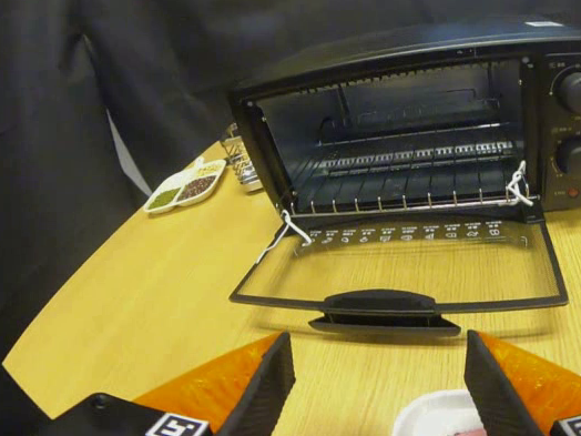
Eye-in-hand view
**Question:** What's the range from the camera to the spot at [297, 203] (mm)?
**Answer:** 369 mm

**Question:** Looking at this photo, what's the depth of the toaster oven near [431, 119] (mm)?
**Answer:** 447 mm

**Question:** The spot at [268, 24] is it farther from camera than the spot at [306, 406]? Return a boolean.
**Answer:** true

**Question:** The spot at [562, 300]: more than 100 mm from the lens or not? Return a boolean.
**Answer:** true

